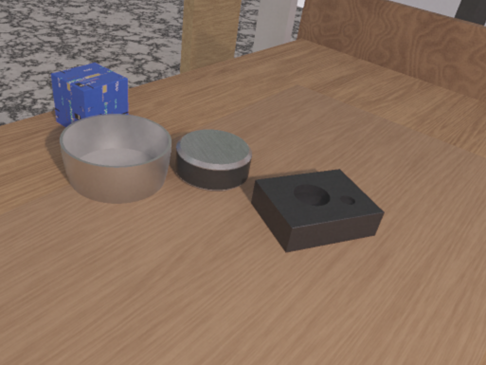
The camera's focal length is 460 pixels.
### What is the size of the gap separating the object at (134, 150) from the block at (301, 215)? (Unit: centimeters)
9 centimeters

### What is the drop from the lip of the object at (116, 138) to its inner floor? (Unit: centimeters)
4 centimeters

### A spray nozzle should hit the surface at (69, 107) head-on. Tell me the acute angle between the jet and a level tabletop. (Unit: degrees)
0°

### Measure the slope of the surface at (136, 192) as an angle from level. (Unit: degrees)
80°

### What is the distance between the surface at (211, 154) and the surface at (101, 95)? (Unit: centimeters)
16 centimeters

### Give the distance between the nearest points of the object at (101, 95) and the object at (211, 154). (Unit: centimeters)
10 centimeters

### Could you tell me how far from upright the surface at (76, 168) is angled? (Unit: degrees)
3°

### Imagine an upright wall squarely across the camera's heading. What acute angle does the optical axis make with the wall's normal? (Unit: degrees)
33°

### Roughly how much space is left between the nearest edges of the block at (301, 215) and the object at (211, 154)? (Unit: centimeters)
3 centimeters

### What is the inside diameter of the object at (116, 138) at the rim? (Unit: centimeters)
11 centimeters

